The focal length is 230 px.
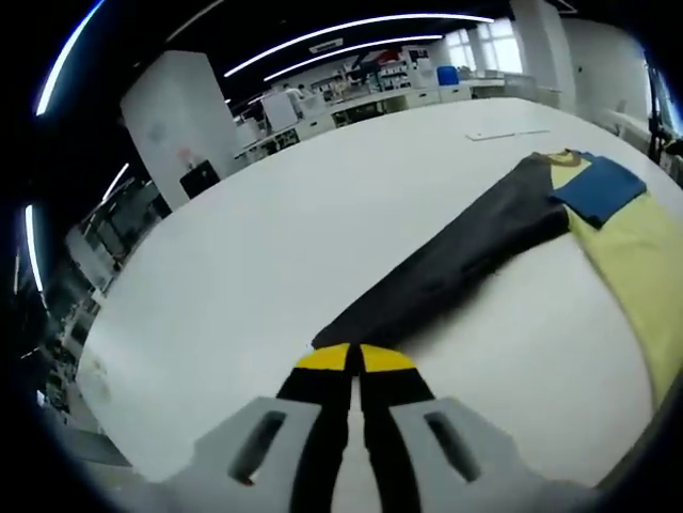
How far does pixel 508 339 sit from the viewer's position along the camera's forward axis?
13.2 centimetres

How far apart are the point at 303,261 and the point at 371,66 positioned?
6.24 metres

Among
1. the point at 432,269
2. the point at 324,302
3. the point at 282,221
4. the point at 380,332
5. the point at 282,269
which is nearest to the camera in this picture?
the point at 380,332

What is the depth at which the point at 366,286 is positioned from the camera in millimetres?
220

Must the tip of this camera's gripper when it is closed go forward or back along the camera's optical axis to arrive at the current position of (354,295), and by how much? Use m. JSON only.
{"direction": "forward", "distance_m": 0.093}

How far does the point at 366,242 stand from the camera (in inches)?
10.72

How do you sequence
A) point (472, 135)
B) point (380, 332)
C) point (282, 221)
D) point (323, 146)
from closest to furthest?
point (380, 332), point (282, 221), point (472, 135), point (323, 146)

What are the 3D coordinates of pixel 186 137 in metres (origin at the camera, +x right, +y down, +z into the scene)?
(-1.866, -1.318, 1.777)

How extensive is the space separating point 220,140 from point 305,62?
13.606 ft

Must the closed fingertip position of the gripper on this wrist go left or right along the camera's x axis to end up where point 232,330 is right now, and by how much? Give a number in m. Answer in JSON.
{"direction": "left", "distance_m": 0.140}

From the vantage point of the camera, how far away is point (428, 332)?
164 millimetres

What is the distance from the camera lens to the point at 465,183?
301mm

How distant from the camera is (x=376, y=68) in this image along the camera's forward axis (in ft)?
14.08

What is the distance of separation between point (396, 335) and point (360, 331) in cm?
2.8

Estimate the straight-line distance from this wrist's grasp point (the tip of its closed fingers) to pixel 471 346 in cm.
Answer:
9.5

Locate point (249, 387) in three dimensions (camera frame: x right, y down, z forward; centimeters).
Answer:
(-9.7, 12.5, 17.0)

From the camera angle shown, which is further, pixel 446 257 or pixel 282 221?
pixel 282 221

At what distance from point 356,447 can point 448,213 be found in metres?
0.27

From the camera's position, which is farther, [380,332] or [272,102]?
[272,102]

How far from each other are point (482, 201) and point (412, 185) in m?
0.13

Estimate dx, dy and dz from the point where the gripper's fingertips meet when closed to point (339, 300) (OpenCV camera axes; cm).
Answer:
(-0.9, -0.5, 9.4)

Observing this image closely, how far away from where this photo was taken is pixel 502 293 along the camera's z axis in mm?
162

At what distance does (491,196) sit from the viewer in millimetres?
239

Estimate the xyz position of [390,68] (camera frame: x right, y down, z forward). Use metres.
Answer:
(0.992, -4.784, 4.321)

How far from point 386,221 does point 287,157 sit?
2.284 feet

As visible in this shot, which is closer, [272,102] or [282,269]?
[282,269]

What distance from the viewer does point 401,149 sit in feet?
1.59
